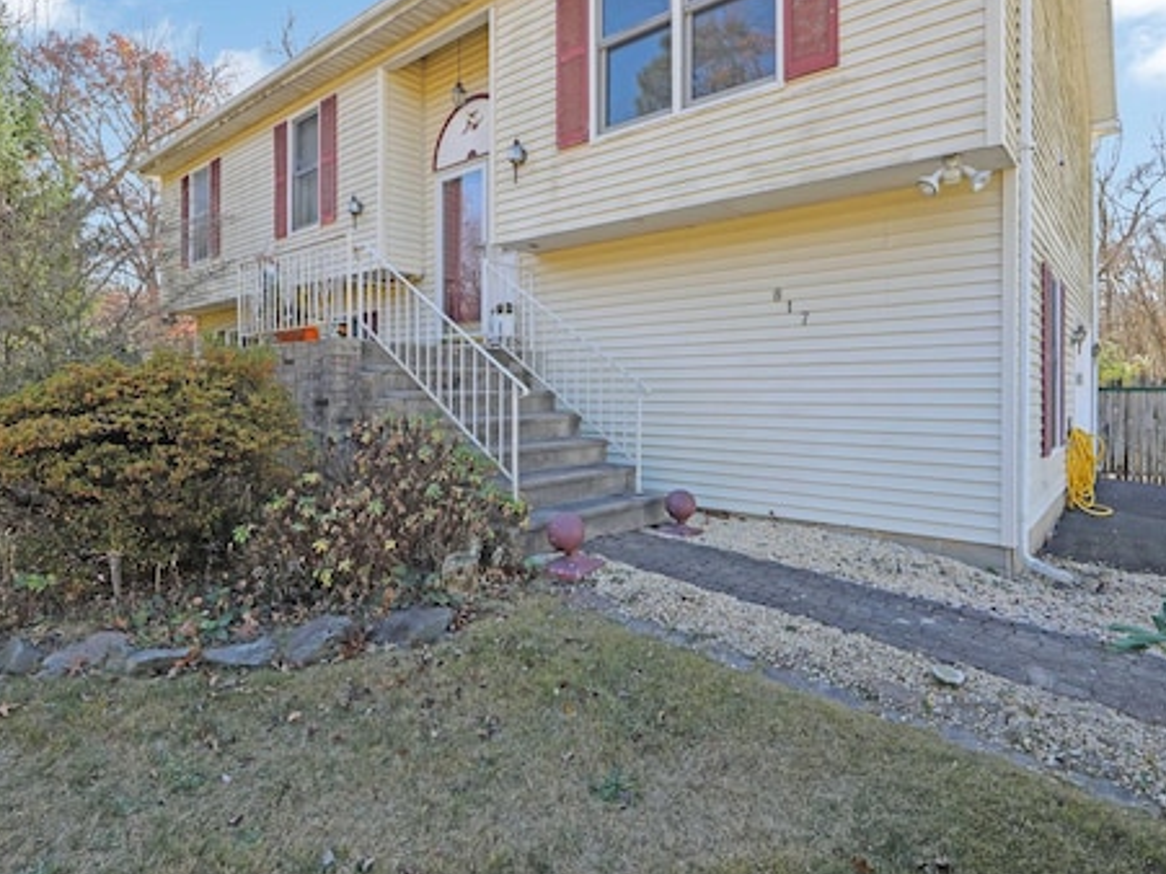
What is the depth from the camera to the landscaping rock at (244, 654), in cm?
338.1
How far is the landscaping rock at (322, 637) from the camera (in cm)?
348.0
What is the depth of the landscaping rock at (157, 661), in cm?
333.6
